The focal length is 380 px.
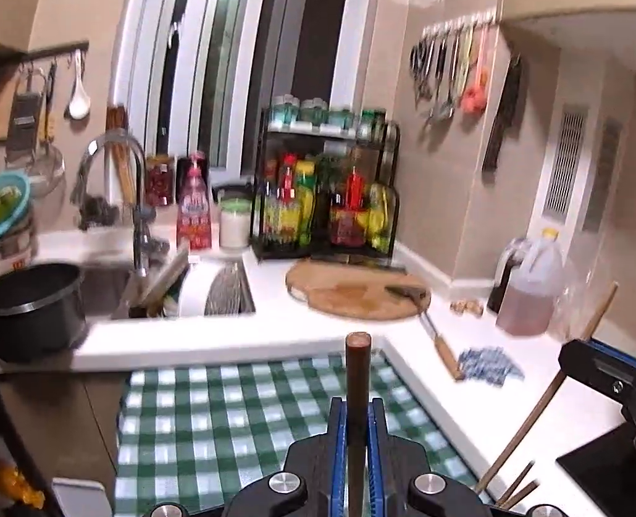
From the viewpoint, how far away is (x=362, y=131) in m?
1.08

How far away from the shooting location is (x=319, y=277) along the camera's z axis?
0.93m

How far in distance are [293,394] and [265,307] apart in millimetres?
236

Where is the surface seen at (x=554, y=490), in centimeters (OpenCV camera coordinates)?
(30.1, 29.1, 34.9)

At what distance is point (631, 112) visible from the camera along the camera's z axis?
2.201ft

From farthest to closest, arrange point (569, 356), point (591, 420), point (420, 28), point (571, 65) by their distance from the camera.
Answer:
point (420, 28), point (571, 65), point (591, 420), point (569, 356)

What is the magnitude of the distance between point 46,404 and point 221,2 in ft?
3.97

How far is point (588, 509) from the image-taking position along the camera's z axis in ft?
1.01

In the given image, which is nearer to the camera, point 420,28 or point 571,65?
point 571,65

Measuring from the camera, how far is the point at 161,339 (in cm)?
64.0

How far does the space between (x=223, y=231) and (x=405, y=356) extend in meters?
0.68

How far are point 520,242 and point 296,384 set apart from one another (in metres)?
0.60

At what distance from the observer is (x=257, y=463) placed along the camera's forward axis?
1.497 feet

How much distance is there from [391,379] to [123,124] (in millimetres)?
1068

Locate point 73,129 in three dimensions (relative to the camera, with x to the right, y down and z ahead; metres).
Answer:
(-0.735, -0.411, 0.925)

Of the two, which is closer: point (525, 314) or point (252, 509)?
point (252, 509)

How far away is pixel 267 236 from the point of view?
1.05 metres

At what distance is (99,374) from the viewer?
23.29 inches

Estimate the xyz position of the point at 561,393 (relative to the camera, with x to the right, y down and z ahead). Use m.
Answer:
(0.444, 0.235, 0.558)

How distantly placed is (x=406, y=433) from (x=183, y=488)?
34.2cm

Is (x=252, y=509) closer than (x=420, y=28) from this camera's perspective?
Yes

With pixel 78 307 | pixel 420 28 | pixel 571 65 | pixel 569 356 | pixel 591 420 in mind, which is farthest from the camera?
pixel 420 28

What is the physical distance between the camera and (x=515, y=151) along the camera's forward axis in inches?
31.29
